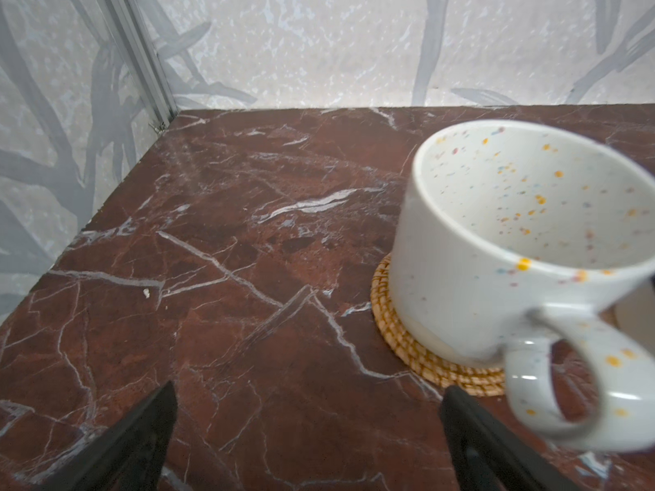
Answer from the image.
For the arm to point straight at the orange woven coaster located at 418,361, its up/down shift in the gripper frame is 4 cm down.
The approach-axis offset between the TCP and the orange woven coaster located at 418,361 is 5 cm.
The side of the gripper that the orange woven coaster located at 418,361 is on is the right.
